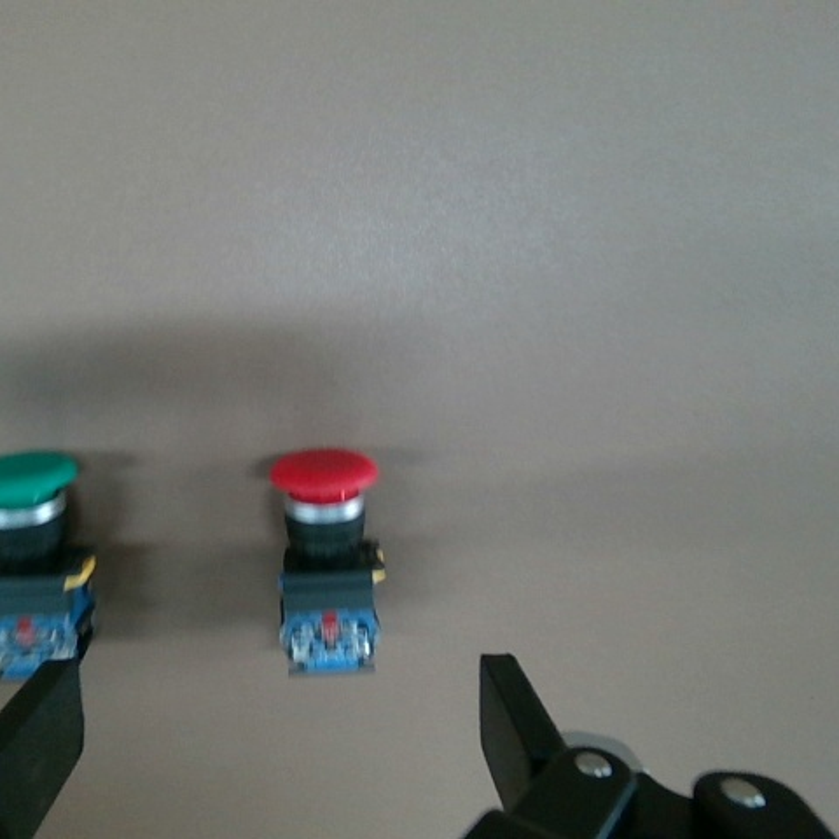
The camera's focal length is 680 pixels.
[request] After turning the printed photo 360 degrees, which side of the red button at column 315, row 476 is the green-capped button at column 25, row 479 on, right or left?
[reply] Left
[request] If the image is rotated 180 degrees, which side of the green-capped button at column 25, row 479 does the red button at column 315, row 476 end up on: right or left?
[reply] Left
